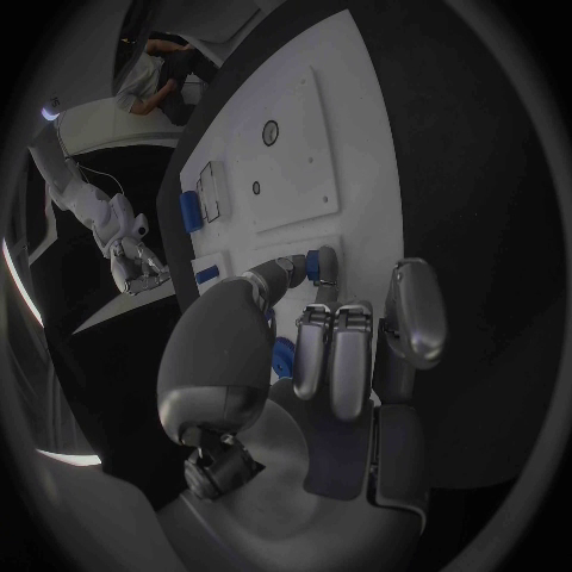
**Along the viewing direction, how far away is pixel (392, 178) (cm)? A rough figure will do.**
Pixel (392, 178) sits about 10cm away.

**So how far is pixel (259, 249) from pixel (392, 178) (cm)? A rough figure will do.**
15cm

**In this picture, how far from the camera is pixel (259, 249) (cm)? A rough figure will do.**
Somewhere near 19cm.

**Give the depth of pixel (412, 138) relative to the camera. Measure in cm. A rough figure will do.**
8cm.

